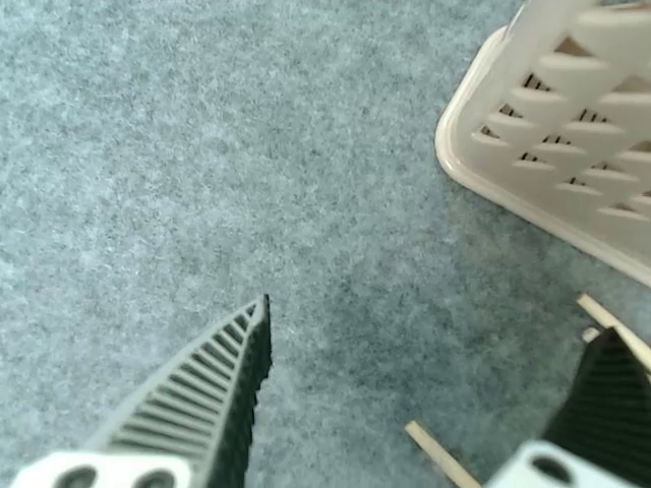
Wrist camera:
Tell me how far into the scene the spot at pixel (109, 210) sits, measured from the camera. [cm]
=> 16.2
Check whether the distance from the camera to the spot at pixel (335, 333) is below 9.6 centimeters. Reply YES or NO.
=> NO
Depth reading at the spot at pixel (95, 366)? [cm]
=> 15.5
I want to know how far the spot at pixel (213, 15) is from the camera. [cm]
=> 17.4
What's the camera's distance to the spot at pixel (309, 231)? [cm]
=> 16.3
